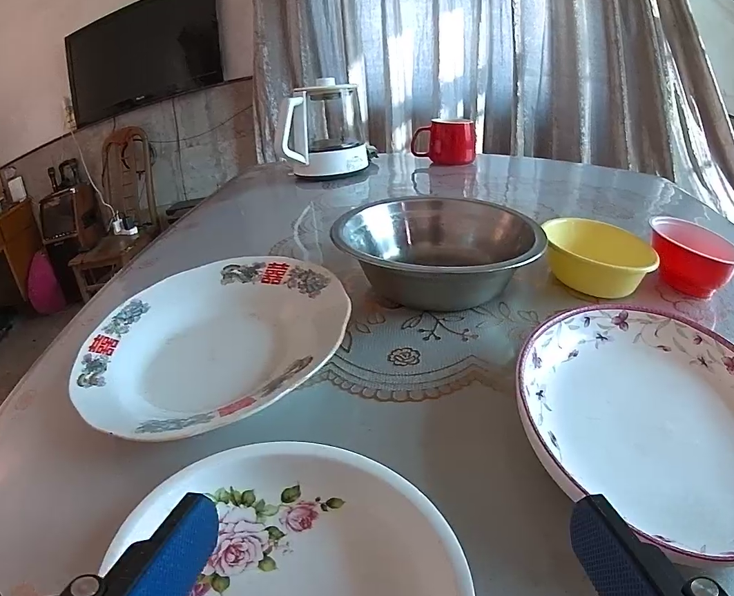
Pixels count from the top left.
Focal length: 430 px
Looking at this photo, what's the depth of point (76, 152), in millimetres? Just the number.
2006
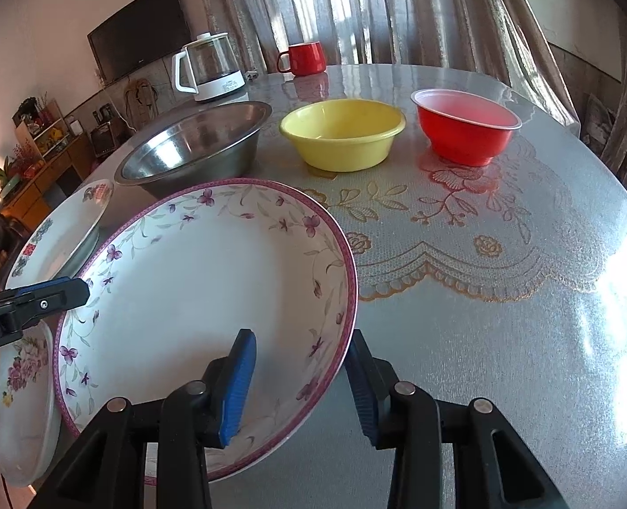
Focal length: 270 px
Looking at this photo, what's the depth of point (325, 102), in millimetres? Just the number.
258
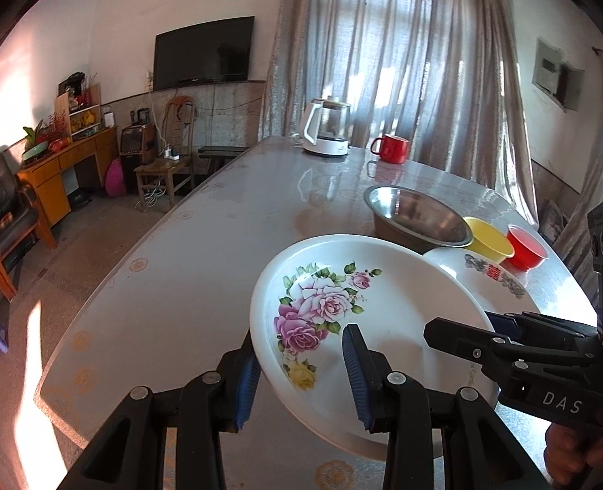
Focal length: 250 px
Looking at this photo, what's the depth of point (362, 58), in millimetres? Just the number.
1398
